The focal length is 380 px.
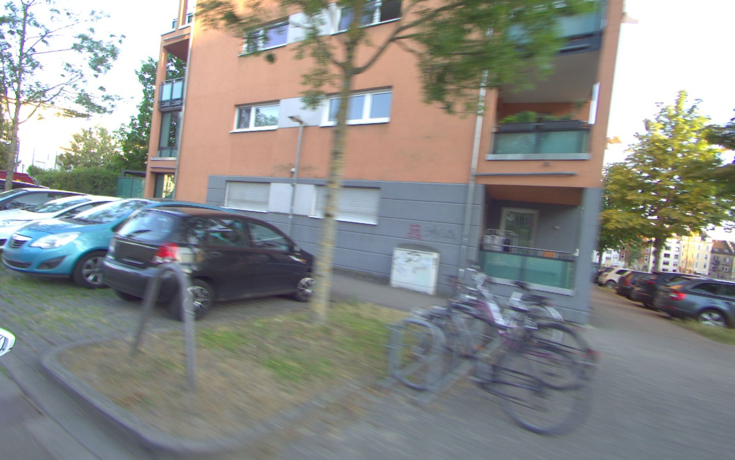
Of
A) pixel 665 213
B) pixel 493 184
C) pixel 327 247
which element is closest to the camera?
pixel 327 247

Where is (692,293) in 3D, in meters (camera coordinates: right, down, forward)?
(9.30, 1.46, 10.86)

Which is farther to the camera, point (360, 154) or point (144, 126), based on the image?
point (144, 126)

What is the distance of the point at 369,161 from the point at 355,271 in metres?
3.11

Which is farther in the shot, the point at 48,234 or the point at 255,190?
the point at 255,190

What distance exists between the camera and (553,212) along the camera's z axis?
11.0 meters

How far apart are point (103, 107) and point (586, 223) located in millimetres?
16314

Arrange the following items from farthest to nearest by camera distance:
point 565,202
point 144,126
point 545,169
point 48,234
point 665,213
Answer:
point 144,126 → point 665,213 → point 565,202 → point 545,169 → point 48,234

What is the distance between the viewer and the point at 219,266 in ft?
17.5

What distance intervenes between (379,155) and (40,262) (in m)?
7.78

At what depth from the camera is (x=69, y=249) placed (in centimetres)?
592

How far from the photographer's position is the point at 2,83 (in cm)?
1090

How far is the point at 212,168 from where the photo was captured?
14.9 m

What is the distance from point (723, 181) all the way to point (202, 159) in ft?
56.5

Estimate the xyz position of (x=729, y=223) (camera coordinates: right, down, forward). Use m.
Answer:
(16.49, -0.73, 17.31)

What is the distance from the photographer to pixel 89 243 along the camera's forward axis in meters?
6.11

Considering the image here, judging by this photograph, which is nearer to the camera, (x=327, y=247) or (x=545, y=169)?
(x=327, y=247)

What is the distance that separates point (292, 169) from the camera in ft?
41.2

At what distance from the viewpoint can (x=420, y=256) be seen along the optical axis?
9473mm

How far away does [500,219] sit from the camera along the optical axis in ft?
38.0

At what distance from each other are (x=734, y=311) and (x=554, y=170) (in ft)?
23.4

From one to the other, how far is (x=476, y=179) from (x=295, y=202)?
5.97 metres

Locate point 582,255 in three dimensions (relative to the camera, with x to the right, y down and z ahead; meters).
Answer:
(4.48, 0.30, 7.95)
